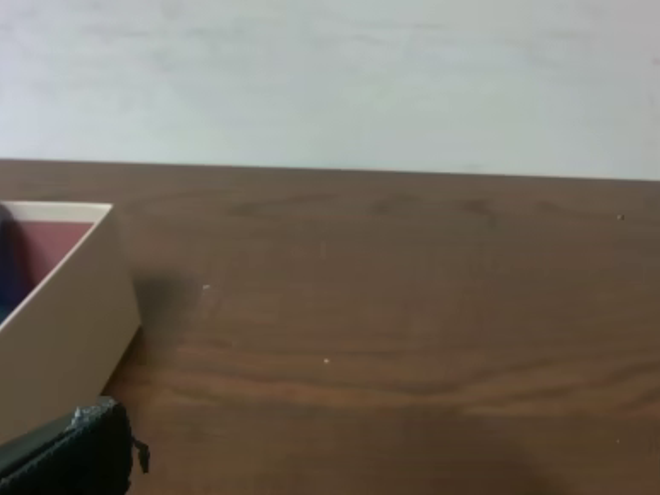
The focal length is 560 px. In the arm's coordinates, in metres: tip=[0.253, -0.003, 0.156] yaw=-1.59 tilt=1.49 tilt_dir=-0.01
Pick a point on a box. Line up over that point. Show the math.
Box: pixel (38, 371)
Spot straight below the gripper: below the picture
Offset right in the picture ≈ -0.169 m
Offset up in the picture ≈ 0.129 m
Picture right, in the arm's axes = (cos(yaw), sin(yaw)) = (cos(-1.59), sin(-1.59)) = (-0.019, -1.000)
Picture up, in the arm's axes = (-sin(yaw), cos(yaw)) = (1.000, -0.019)
Move = offset right × picture right + offset up × picture up = -0.169 × (-0.019, -1.000) + 0.129 × (1.000, -0.019) = (0.132, 0.167) m
Target = tip + move = (0.253, -0.003) + (0.132, 0.167) = (0.385, 0.164) m
Distance to move = √(0.132² + 0.167²) = 0.213 m
Lined up already (within 0.02 m)? 0.213 ≥ 0.02, so no
